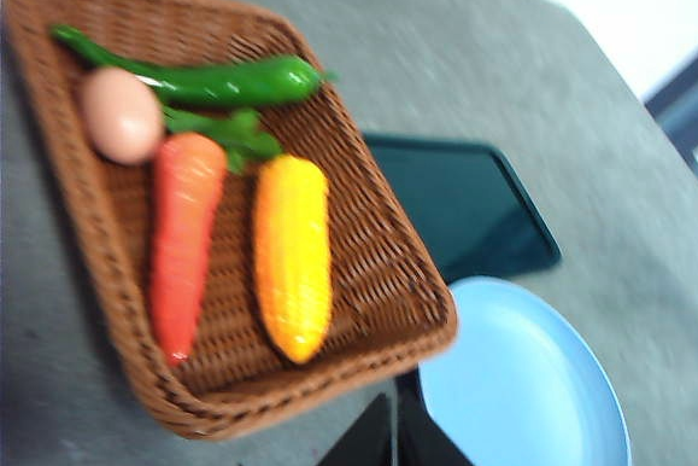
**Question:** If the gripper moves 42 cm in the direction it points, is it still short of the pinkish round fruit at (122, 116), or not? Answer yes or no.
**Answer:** no

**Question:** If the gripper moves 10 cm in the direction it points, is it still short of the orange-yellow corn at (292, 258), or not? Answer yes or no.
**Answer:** yes

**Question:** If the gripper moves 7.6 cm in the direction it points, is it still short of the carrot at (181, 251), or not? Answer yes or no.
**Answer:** yes

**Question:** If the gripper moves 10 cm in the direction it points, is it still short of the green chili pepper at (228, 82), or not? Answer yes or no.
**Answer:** yes

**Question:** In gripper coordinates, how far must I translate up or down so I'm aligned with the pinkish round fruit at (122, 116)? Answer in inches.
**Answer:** In the tool frame, the vertical correction needed to align with the pinkish round fruit at (122, 116) is 1.8 in up.

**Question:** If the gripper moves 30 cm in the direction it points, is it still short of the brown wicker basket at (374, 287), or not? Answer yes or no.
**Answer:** no

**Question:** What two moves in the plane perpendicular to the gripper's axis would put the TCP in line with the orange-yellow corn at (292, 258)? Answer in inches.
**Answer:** Aligning the claw with the orange-yellow corn at (292, 258) in gripper coordinates takes 2.4 in left and 1.2 in down.

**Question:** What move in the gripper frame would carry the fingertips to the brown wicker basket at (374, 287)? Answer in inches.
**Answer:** Go 0.6 in left, 2.6 in down and 9.4 in forward.

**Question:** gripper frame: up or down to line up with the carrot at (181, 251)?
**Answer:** In the gripper's own frame, the vertical direction toward the carrot at (181, 251) is down.

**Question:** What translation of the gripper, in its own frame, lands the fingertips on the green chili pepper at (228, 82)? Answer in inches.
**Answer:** In the end effector's frame, the offset from the fingertips to the green chili pepper at (228, 82) is 4.6 in left, 2.5 in up and 11.7 in forward.

